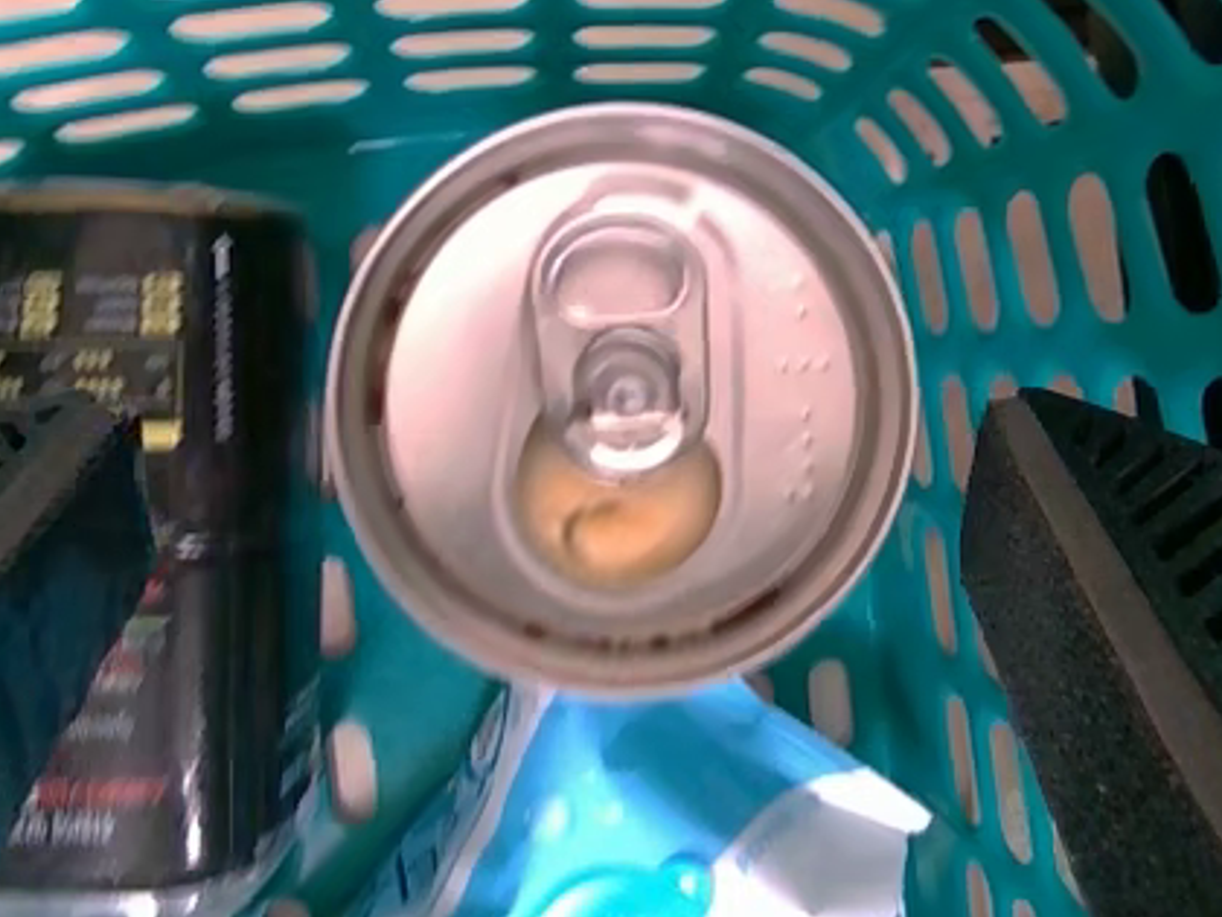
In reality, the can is 5.6 cm wide.
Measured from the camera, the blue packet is 20.0 cm away.
